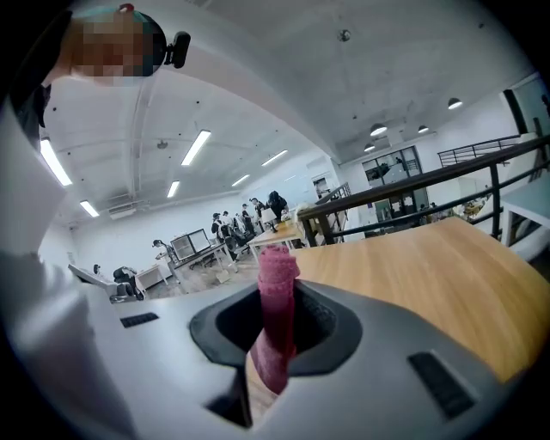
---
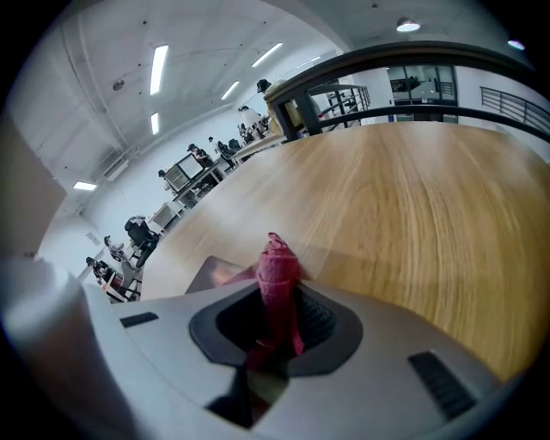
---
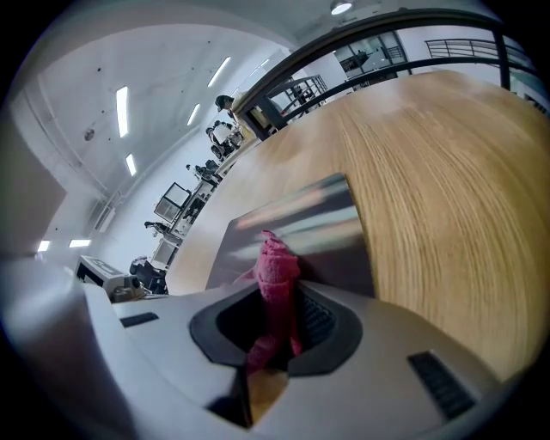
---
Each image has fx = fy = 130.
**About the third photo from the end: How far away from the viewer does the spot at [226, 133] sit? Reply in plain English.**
The camera is separated from the spot at [226, 133] by 3.27 m.

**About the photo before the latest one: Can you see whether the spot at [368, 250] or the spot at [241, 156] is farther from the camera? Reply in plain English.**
Given the spot at [368, 250] and the spot at [241, 156], the farther one from the lens is the spot at [241, 156].

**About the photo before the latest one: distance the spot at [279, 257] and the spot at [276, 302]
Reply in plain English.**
The estimated distance from the spot at [276, 302] to the spot at [279, 257] is 0.03 m.

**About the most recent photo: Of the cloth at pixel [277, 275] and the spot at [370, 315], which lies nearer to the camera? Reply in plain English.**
Weighing the cloth at pixel [277, 275] against the spot at [370, 315] for camera distance, the nearer is the spot at [370, 315].

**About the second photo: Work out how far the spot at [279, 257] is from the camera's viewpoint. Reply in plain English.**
Relative to the camera, the spot at [279, 257] sits at a depth of 0.08 m.

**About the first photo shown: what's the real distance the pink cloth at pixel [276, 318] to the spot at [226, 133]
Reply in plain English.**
A straight line from the pink cloth at pixel [276, 318] to the spot at [226, 133] would be 4.31 m long.

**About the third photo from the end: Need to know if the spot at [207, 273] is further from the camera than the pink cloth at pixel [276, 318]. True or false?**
True.

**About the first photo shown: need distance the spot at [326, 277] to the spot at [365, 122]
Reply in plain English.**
The actual distance between the spot at [326, 277] and the spot at [365, 122] is close to 5.96 m.

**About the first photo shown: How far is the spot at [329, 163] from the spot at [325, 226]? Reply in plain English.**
Between the spot at [329, 163] and the spot at [325, 226], the distance is 4.90 m.

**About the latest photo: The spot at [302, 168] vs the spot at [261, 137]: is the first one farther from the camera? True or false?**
False.

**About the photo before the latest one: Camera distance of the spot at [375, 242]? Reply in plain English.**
The z-distance from the camera to the spot at [375, 242] is 0.10 m.

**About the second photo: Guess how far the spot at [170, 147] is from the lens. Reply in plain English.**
Relative to the camera, the spot at [170, 147] sits at a depth of 3.44 m.

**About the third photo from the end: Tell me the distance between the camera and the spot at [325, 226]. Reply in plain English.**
The scene depth at the spot at [325, 226] is 0.92 m.

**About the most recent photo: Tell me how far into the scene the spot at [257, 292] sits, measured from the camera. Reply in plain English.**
The distance between the lens and the spot at [257, 292] is 0.08 m.

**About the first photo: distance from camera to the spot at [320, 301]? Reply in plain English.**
The spot at [320, 301] has a depth from the camera of 0.07 m.

